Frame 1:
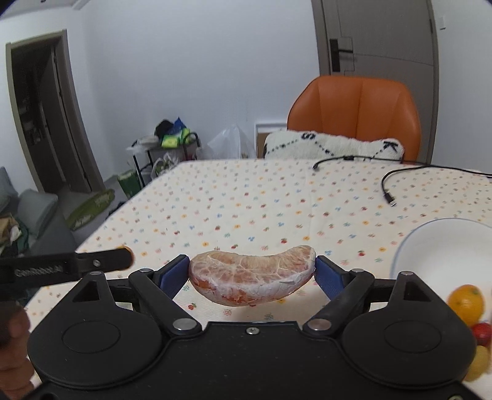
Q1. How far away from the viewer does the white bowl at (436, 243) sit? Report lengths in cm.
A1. 17.5 centimetres

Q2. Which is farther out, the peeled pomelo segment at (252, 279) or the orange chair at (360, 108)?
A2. The orange chair

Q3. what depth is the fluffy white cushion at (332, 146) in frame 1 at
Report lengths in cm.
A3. 67.7 centimetres

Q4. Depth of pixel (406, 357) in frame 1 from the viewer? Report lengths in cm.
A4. 3.6 centimetres

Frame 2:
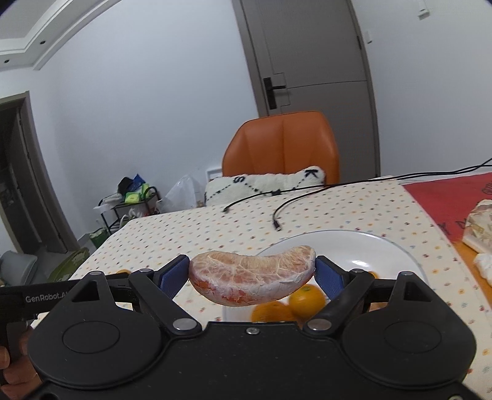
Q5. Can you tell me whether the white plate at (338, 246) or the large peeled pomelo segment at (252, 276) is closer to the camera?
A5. The large peeled pomelo segment

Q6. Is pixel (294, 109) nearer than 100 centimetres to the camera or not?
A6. No

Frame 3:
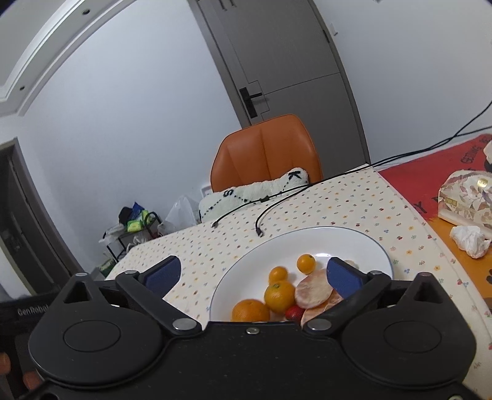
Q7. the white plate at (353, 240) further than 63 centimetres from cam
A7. No

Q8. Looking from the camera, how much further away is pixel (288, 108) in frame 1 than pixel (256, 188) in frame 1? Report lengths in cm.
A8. 115.2 centimetres

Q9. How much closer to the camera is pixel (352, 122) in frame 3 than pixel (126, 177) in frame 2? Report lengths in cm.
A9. 24.5 centimetres

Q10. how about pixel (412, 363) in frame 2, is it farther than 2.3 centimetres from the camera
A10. Yes

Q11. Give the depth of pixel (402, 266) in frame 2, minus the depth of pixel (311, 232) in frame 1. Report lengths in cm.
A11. -6.0 centimetres

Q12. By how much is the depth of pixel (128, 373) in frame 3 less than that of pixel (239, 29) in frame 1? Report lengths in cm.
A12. 123.9 centimetres

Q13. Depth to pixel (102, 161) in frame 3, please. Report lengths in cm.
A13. 178.1 centimetres

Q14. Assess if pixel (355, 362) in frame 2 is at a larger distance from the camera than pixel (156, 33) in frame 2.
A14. No

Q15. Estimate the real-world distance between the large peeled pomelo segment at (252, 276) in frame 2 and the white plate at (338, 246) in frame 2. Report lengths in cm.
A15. 19.6 centimetres

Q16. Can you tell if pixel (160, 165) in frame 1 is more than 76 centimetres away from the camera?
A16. Yes

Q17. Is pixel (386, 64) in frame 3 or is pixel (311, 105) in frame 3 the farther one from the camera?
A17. Pixel (311, 105) in frame 3

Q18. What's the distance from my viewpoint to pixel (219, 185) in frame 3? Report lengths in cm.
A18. 94.7 centimetres

